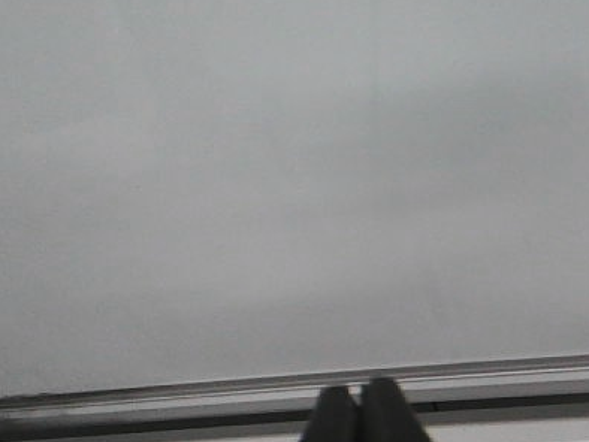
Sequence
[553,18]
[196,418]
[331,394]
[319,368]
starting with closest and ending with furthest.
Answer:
[331,394], [553,18], [319,368], [196,418]

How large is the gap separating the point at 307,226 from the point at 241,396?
0.099 m

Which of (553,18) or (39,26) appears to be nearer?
(553,18)

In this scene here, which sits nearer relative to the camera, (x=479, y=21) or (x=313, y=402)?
(x=479, y=21)

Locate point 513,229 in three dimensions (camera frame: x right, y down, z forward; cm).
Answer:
(7.1, 0.3, 23.1)

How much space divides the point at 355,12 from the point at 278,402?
172mm

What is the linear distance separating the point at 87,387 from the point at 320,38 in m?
0.195

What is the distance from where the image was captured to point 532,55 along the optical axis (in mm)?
192

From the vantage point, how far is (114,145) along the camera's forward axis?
0.230m

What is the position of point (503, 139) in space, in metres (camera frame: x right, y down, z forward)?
(0.061, -0.024, 0.210)

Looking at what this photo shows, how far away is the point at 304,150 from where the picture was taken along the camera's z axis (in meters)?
0.222

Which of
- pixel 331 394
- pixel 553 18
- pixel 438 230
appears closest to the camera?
pixel 331 394

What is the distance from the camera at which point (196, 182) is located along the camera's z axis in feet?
0.772

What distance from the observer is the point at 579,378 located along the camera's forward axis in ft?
0.879

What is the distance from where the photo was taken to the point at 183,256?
0.258m

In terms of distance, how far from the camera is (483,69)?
197 mm

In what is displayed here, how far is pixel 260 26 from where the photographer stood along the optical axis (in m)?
0.198

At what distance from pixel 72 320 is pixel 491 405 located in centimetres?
17.1

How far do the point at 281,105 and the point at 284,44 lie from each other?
0.019m

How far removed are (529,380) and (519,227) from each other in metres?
0.075

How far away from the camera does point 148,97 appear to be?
21.7 cm

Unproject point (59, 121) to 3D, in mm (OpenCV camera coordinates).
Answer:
(-70, -29, 228)
